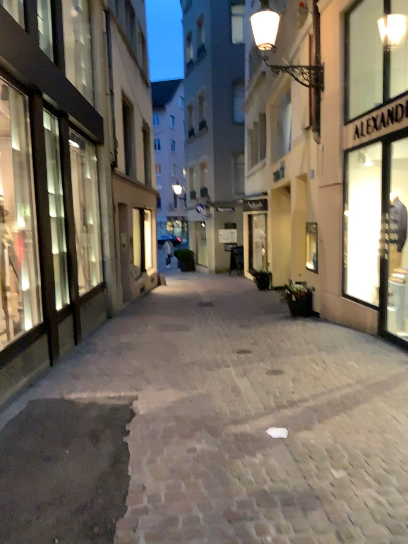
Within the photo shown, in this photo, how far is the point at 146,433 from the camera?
3.19 metres

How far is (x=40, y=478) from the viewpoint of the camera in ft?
8.55

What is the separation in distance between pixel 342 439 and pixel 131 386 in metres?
2.05

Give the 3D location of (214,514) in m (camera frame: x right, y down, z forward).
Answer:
(0.06, 1.23, 2.25)

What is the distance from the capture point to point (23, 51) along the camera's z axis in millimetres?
4074

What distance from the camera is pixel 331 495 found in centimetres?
239

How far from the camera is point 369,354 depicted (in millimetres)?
4945

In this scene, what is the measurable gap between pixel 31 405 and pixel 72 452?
1049mm

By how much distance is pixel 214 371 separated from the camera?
474cm

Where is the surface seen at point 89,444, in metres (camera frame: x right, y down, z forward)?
(-0.77, 1.20, 3.04)

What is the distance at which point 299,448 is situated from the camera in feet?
9.60

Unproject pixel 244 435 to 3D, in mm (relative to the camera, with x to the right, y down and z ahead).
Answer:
(285, 1170, 3121)

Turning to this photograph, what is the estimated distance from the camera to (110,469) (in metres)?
2.70

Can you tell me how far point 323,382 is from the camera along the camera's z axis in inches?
166

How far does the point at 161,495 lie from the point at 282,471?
722mm
